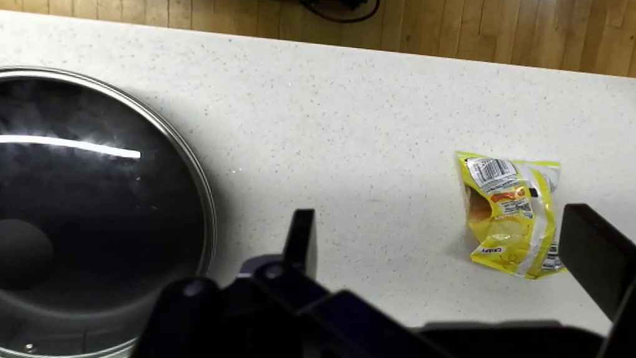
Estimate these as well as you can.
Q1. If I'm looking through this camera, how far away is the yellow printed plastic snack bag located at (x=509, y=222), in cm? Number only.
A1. 47.0

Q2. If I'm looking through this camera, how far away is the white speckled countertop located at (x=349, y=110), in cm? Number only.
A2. 47.6

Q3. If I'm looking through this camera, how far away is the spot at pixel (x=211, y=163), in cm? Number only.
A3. 47.8

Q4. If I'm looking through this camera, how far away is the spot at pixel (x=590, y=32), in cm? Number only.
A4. 137.8

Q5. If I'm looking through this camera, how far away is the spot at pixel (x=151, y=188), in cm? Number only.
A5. 47.6

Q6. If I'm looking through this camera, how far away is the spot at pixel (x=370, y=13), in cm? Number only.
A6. 127.8

